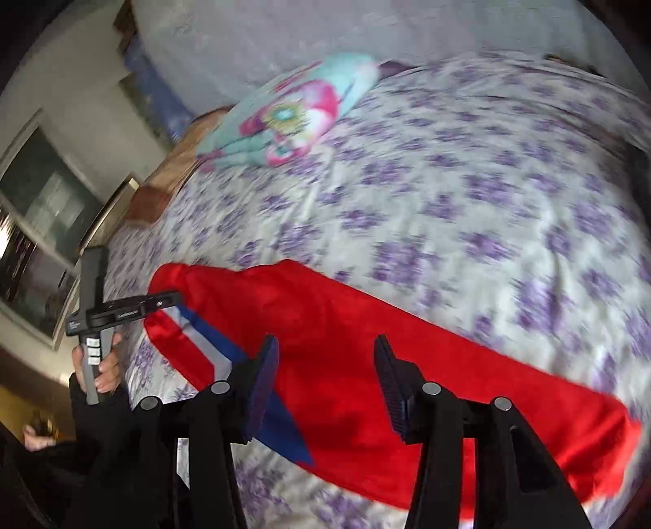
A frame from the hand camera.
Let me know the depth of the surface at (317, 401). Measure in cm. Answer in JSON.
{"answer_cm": 21}

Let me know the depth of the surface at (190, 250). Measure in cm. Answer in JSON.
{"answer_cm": 44}

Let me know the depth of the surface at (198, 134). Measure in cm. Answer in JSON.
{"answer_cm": 71}

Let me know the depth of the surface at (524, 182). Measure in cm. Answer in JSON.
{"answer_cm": 24}

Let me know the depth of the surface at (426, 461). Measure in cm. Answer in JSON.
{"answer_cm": 5}

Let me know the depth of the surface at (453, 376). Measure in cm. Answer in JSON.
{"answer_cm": 17}

